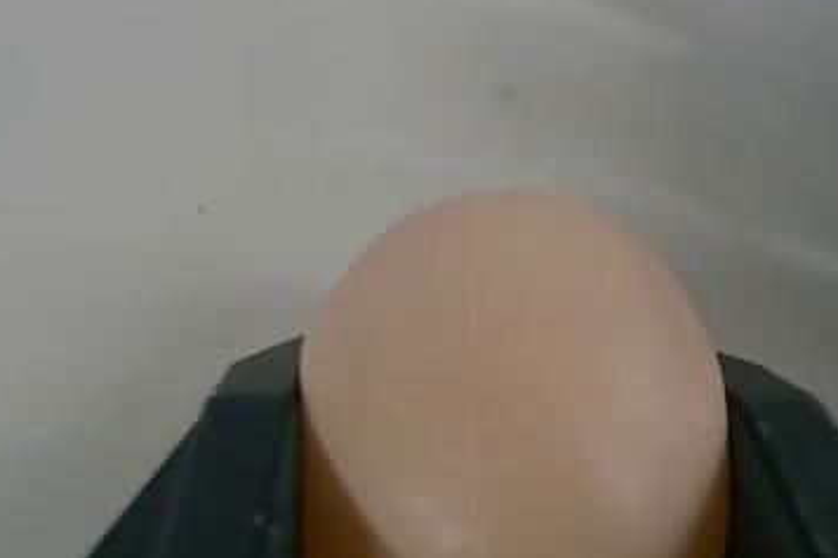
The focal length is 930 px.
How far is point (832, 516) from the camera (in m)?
0.065
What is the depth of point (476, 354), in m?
0.073
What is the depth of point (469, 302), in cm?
7.6
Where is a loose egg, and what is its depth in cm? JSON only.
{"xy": [514, 462], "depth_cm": 6.9}
